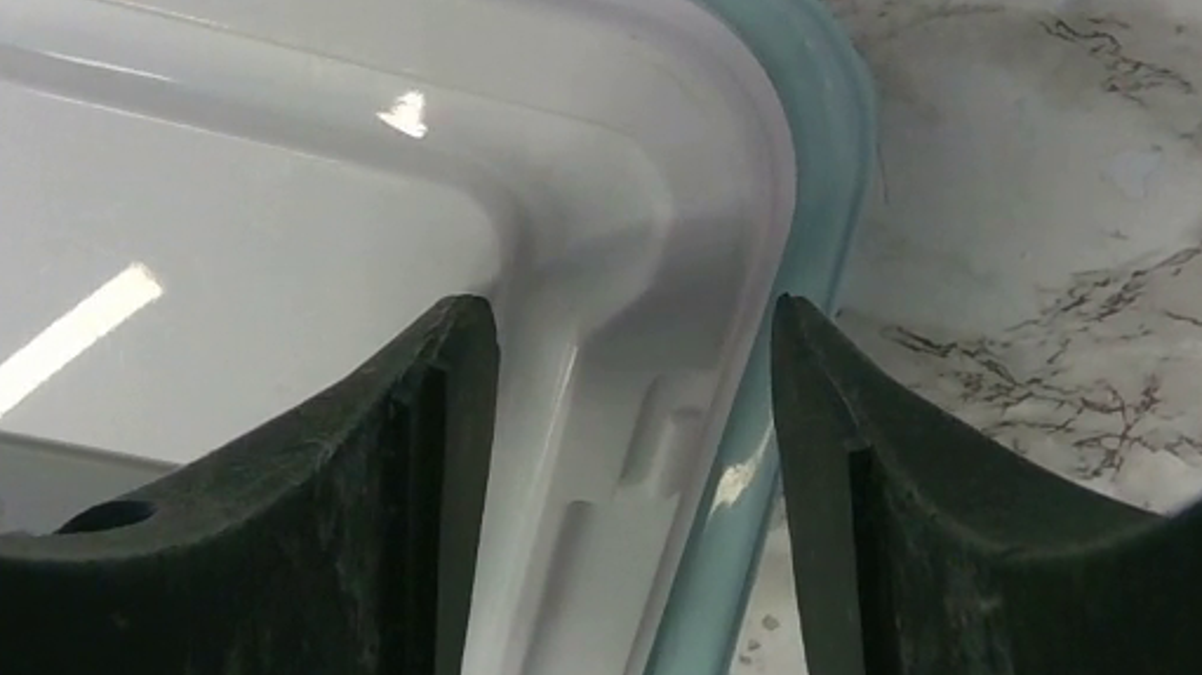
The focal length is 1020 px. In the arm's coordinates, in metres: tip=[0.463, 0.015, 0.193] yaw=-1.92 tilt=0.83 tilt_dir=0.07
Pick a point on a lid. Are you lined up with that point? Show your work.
Lid: pixel (123, 109)
Where the gripper would land if lowered straight down: (659, 300)
Offset right in the image ≈ -0.076 m
Offset up in the image ≈ 0.031 m
Image right, in the arm's axes = (cos(yaw), sin(yaw)) = (cos(-1.92), sin(-1.92)) = (-0.342, -0.940)
Image up, in the arm's axes = (-sin(yaw), cos(yaw)) = (0.940, -0.342)
Move = offset right × image right + offset up × image up = -0.076 × (-0.342, -0.940) + 0.031 × (0.940, -0.342) = (0.055, 0.061) m
New position = tip + move = (0.463, 0.015) + (0.055, 0.061) = (0.518, 0.076) m
Length of the move = √(0.055² + 0.061²) = 0.082 m
Lined up (within 0.02 m)? 0.082 ≥ 0.02, so no
